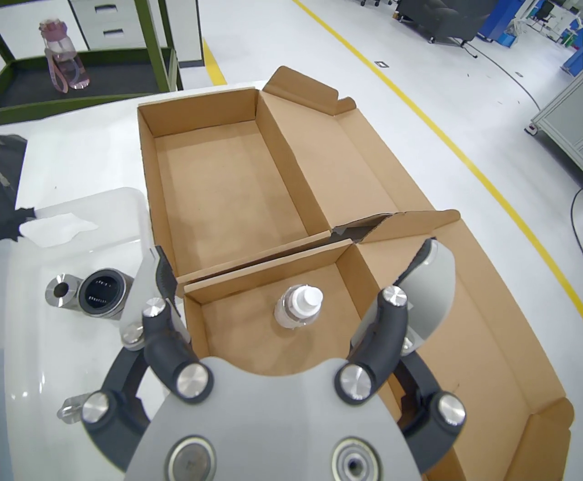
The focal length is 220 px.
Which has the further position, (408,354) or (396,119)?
(396,119)

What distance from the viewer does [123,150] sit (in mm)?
393

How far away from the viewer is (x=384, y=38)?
2.26 meters

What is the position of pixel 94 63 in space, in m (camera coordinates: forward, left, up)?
(0.797, 0.765, 0.681)

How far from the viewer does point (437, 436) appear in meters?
0.06

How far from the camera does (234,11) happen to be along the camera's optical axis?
213.8cm

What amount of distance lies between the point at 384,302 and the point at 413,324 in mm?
16

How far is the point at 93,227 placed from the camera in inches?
10.65

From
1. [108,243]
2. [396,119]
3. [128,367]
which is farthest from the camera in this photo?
[396,119]

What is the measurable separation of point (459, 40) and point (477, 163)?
2570 millimetres

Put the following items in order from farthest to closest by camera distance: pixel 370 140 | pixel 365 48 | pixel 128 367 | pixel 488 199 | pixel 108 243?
pixel 365 48 > pixel 488 199 > pixel 370 140 > pixel 108 243 > pixel 128 367

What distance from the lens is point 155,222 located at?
10.67 inches

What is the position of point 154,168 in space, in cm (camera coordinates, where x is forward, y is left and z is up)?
(34.3, 21.0, 10.2)

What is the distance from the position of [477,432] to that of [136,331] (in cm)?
35.1

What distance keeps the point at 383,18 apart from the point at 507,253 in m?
3.27

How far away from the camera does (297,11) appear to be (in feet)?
7.57

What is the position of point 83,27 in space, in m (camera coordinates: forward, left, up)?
(1.184, 1.265, 1.285)

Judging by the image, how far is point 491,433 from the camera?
217 millimetres

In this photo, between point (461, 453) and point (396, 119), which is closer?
point (461, 453)

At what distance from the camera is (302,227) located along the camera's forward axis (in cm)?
35.3

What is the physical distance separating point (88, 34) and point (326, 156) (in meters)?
1.94

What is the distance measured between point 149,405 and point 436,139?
1.99 meters
